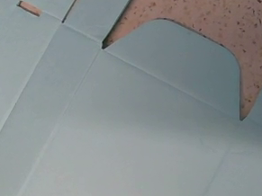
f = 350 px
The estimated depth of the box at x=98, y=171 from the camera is 9.1 inches.
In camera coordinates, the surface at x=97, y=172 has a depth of 9.1 inches.
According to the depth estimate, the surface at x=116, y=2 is 9.8 inches from the camera.
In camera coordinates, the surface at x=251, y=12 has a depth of 8.7 inches.
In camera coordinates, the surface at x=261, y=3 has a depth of 8.7 inches.
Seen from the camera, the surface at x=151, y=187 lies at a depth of 8.6 inches.
